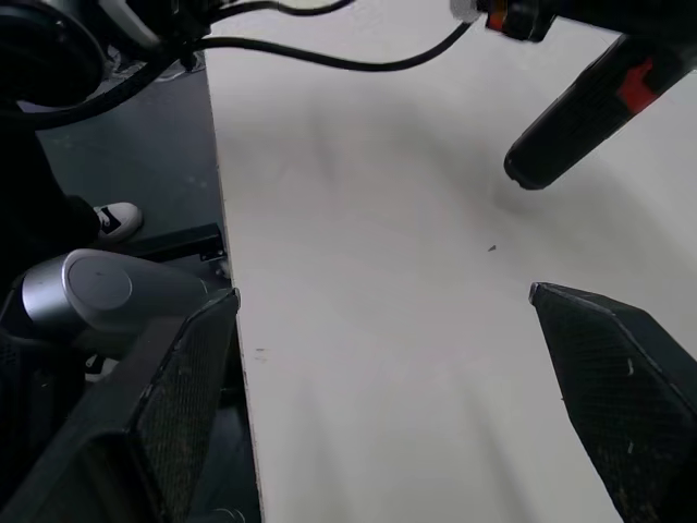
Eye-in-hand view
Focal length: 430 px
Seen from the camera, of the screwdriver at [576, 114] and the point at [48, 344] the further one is the point at [48, 344].
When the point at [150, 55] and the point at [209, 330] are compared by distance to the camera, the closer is the point at [209, 330].
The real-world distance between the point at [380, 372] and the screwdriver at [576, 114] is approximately 15.5 cm.
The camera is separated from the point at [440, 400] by 20.5 cm.
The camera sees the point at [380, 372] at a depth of 21.3 cm.
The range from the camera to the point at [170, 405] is 6.7 cm.
